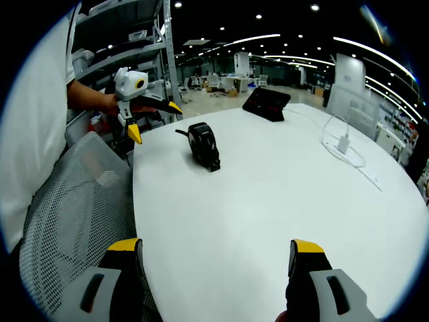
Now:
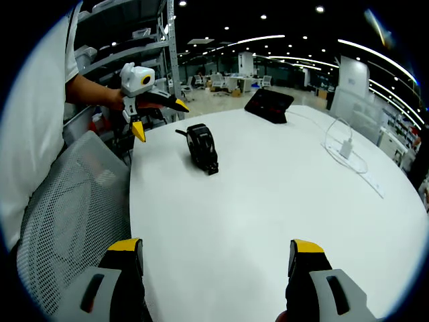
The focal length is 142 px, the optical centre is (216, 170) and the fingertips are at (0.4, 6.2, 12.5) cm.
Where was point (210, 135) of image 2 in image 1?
[212, 133]
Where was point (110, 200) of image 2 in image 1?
[112, 200]
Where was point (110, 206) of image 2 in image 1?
[113, 205]
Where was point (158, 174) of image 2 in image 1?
[160, 173]
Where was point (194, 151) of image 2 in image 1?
[196, 149]
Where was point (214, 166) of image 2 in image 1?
[216, 162]
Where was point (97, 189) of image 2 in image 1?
[99, 189]
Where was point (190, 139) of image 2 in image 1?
[191, 137]
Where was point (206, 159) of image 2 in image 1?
[207, 156]
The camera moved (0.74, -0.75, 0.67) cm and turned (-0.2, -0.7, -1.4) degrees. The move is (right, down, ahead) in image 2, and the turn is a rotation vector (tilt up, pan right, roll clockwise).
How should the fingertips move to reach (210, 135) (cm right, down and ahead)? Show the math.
Match in image 1: (212, 133)
Lens distortion: small
With the camera's turn undone = (212, 133) rotated by (0.2, 0.7, 1.4) degrees = (215, 132)
Disparity in x = 215 - 210 = 5 px, too small to triangulate
Estimated depth: about 29.5 cm
Right of the camera: about -1.2 cm
Down from the camera: about -7.5 cm
From the fingertips = (right, down, depth) - fingertips = (-1.2, -7.5, 29.5) - (0.4, 6.2, 12.5) = (-1.6, -13.7, 17.0) cm
Would closing now pinch that exact spot? no
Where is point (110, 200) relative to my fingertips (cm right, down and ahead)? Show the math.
Match in image 1: (112, 200)
Lens distortion: too large to triangulate
Estimated depth: about 23.6 cm
Right of the camera: about -22.6 cm
Down from the camera: about 6.5 cm
From the fingertips = (right, down, depth) - fingertips = (-22.6, 6.5, 23.6) - (0.4, 6.2, 12.5) = (-23.0, 0.3, 11.1) cm
Would closing now pinch that exact spot? no
